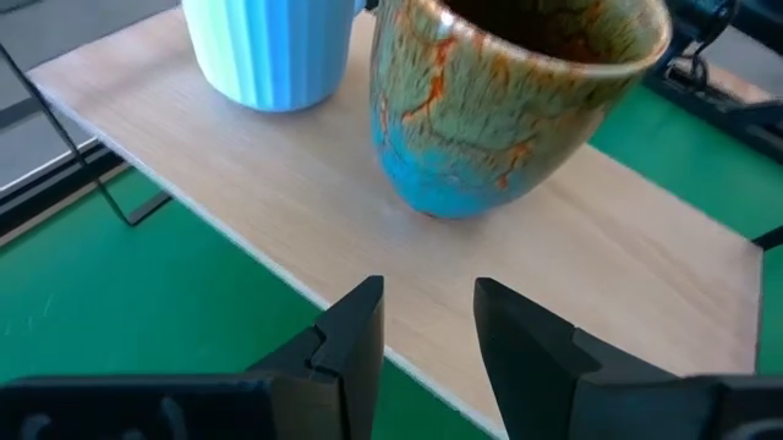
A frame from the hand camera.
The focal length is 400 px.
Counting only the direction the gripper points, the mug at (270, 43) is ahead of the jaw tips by 4 inches.
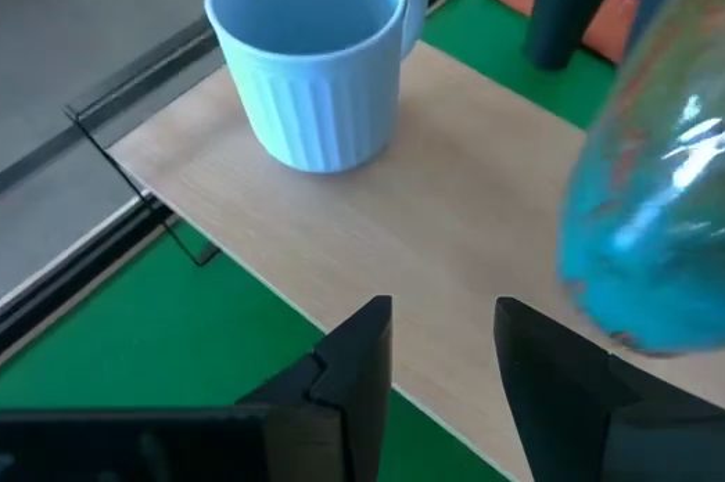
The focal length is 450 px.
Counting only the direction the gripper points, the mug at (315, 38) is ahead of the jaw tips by 7 inches.
